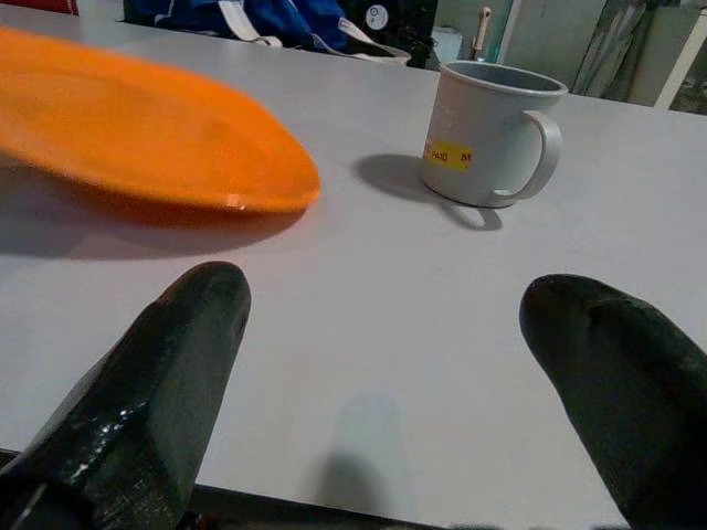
need width of the mug
Measure in centimeters. Round it. Spell it out.
Answer: eight centimetres
Depth of the mug from the viewer in centimeters? Round it. Spell it out.
Answer: twenty-seven centimetres
